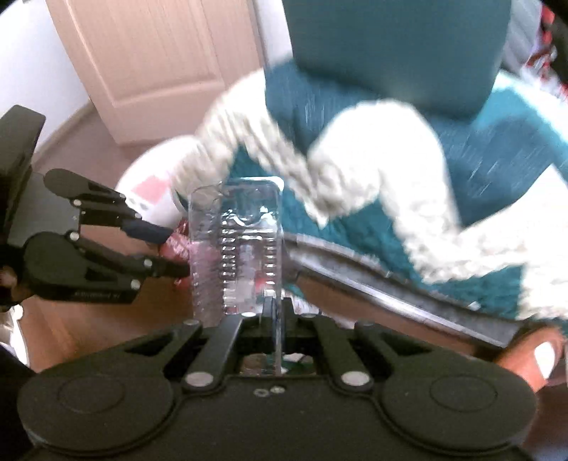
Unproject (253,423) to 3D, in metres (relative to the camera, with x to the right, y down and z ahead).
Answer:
(-0.005, 0.036, 0.043)

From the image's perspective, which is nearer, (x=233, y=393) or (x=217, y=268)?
(x=233, y=393)

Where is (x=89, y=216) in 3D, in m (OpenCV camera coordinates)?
(-0.160, -0.021, 0.183)

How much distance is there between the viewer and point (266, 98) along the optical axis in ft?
0.675

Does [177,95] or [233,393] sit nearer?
[233,393]

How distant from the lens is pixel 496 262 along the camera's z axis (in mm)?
172

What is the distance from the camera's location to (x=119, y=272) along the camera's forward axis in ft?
0.548

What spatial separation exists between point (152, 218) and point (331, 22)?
433mm

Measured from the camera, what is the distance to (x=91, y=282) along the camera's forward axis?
0.140 metres

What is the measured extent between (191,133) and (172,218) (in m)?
0.553

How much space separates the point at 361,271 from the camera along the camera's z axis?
0.408 meters

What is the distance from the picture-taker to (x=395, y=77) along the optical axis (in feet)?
0.517

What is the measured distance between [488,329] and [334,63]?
0.432 meters

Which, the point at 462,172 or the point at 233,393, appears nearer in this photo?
the point at 233,393

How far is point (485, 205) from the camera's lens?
0.482 feet

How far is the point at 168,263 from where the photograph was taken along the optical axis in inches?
8.28

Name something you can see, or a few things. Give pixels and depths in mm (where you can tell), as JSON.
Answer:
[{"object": "pale door", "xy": [153, 64], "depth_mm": 632}, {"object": "clear plastic tray", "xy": [241, 248]}]

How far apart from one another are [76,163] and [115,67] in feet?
2.114
